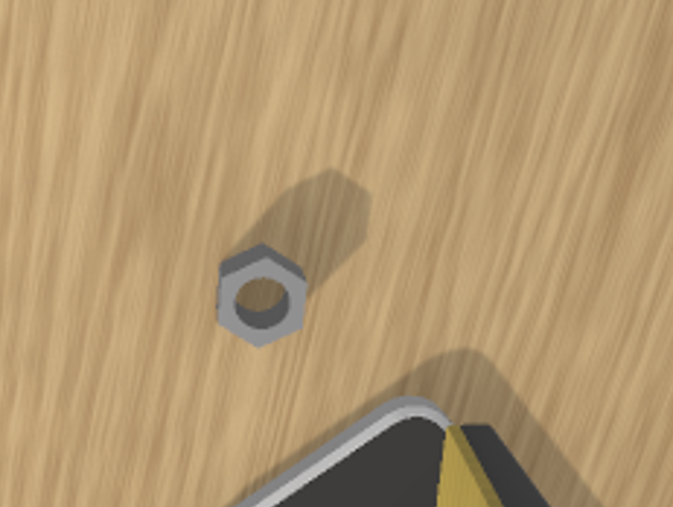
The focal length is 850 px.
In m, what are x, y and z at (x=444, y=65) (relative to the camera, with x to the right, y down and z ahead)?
(0.023, -0.042, 0.192)

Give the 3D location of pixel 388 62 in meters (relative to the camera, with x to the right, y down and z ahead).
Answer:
(0.011, -0.042, 0.189)

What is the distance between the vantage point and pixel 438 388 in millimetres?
219

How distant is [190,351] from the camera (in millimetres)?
205

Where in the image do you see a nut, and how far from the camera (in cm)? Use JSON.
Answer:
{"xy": [272, 316], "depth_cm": 20.0}

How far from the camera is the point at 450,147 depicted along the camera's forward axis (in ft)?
0.65

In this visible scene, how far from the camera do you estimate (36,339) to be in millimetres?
197

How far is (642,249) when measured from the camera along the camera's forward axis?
21.5 cm

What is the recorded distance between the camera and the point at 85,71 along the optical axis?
7.01 inches

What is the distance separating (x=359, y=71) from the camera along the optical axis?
0.620ft

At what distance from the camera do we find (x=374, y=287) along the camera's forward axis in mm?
207
